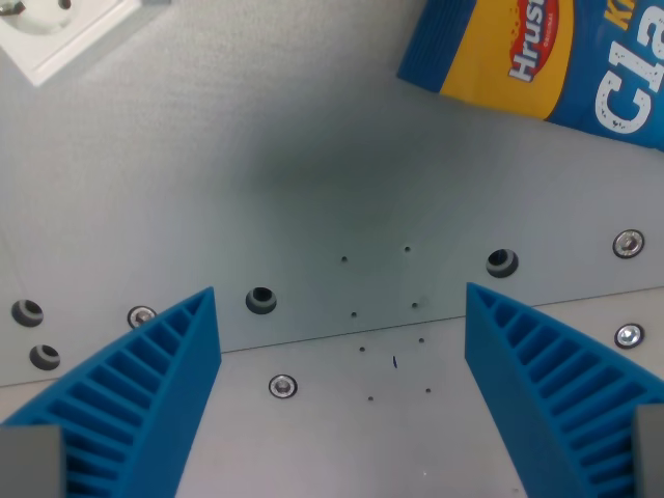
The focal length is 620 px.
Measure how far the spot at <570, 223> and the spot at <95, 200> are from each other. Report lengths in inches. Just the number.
10.4
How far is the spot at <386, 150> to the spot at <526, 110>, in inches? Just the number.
2.9
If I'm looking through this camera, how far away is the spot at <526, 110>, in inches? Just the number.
11.9
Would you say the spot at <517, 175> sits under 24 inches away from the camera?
yep
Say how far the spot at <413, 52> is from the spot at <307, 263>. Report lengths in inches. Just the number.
5.3
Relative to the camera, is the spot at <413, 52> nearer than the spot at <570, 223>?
yep
